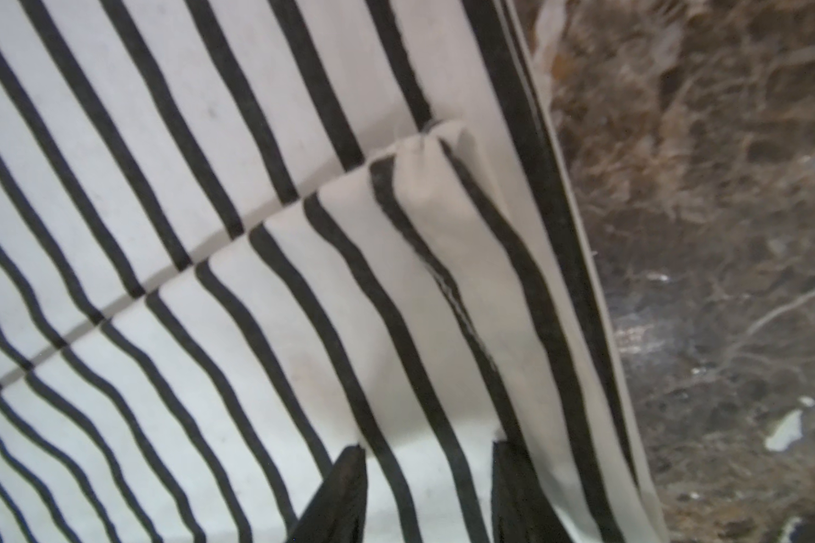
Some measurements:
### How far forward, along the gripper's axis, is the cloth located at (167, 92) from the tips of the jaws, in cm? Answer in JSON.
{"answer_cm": 2.7}

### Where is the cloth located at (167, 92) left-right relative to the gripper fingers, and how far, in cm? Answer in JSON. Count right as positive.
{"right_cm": -6.0}

